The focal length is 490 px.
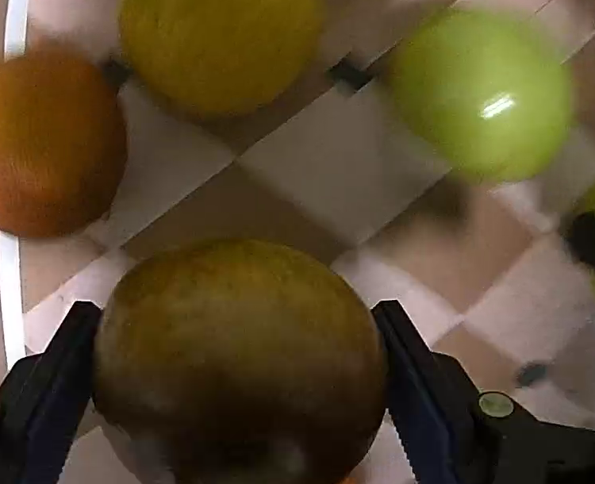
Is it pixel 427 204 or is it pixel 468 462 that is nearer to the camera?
pixel 468 462

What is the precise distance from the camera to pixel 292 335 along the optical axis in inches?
3.32

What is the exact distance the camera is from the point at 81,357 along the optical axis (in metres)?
0.09

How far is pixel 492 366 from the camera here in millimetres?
184

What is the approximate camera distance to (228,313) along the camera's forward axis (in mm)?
83

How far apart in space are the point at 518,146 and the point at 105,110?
116 millimetres

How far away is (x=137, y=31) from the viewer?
105 mm

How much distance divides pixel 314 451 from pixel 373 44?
13.7 cm

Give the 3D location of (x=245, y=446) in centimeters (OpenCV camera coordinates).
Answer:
(-0.8, 3.5, 7.8)

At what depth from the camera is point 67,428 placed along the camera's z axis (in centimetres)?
8.6

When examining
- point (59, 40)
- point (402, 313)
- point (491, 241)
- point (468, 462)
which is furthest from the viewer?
point (491, 241)

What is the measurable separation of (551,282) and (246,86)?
0.488 feet

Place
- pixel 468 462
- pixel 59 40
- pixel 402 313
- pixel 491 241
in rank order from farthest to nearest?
pixel 491 241 > pixel 59 40 > pixel 402 313 > pixel 468 462

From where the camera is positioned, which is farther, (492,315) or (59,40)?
(492,315)

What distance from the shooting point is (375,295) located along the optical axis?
0.17 m

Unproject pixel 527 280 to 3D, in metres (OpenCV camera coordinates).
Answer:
(0.094, 0.018, 0.183)

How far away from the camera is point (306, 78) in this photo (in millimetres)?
161

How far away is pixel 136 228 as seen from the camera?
0.16m

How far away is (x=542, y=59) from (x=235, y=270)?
10.9cm

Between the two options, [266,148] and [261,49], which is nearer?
[261,49]

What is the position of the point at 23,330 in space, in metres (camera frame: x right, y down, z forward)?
(-0.096, 0.034, 0.152)

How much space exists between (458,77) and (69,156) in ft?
0.34
